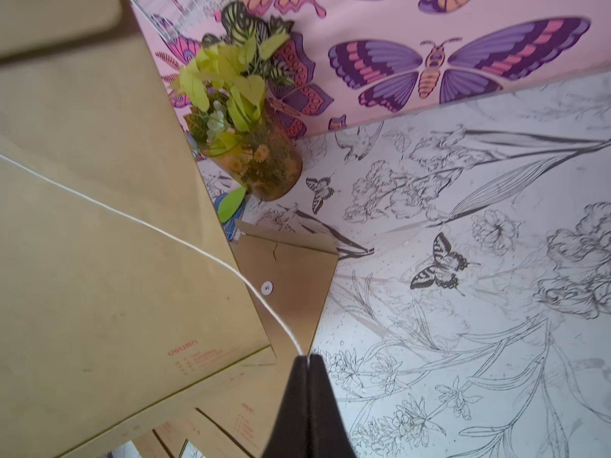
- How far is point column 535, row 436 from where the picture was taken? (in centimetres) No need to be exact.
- ~26 cm
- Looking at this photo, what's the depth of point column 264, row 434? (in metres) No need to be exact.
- ~0.38 m
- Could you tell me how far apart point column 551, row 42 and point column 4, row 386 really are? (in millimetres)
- ~721 mm
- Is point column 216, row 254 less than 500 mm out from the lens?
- yes
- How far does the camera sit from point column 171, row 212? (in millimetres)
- ~165 mm
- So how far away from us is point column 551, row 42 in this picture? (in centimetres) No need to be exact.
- ~39 cm
